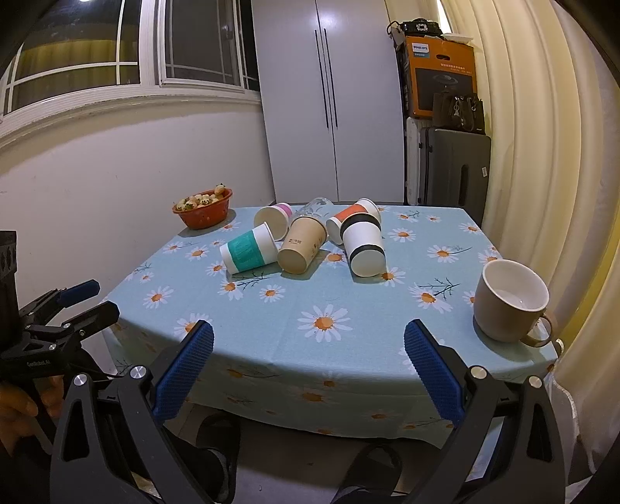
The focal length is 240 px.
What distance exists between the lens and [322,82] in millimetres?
1327

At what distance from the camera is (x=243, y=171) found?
1.439 metres

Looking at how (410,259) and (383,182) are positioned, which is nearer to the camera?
(410,259)

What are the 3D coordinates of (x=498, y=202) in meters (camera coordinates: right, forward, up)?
(0.988, 0.908, 0.283)

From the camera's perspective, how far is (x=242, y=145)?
139.4cm

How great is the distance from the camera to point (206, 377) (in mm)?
315

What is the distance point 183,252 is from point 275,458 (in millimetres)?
557

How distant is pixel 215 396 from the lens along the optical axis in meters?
0.358

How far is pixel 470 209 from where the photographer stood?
1.063m

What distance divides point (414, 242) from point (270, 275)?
10.96 inches

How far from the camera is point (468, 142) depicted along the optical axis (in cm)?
89.4

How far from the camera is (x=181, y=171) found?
906 mm

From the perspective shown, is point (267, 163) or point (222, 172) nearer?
point (222, 172)

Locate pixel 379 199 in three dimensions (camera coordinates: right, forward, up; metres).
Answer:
(0.550, 1.702, 0.434)

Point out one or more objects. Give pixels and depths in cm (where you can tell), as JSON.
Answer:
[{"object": "clear glass", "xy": [315, 206]}, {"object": "orange-banded cup", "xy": [341, 218], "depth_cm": 42.9}, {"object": "pink-banded cup", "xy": [273, 220]}, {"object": "black-banded white cup", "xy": [363, 244], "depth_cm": 33.6}, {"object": "teal-banded white cup", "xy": [248, 249], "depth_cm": 37.7}, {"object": "blue daisy cloth", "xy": [368, 349], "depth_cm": 24.3}]

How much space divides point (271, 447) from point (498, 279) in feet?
1.998

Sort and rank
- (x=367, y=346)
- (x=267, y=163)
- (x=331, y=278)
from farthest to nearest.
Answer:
1. (x=267, y=163)
2. (x=331, y=278)
3. (x=367, y=346)

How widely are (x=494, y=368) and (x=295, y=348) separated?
0.234 metres
